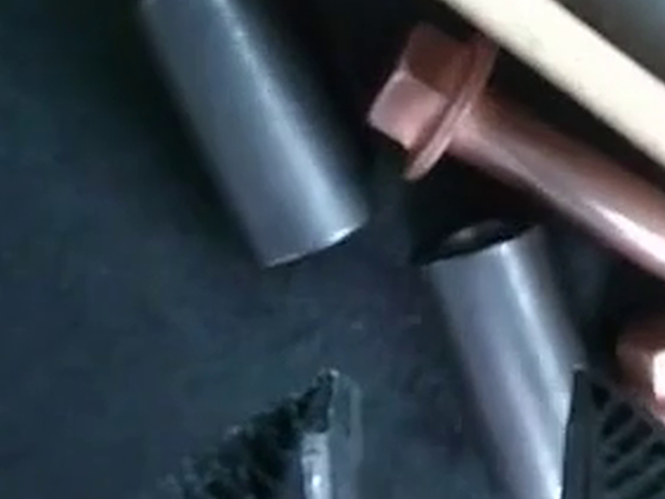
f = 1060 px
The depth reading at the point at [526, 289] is 139 millimetres.
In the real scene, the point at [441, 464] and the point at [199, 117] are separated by 62 millimetres, point to point.
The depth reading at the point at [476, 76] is 131 millimetres.
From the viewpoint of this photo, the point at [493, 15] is 102 millimetres away.
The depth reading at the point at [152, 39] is 134 millimetres.
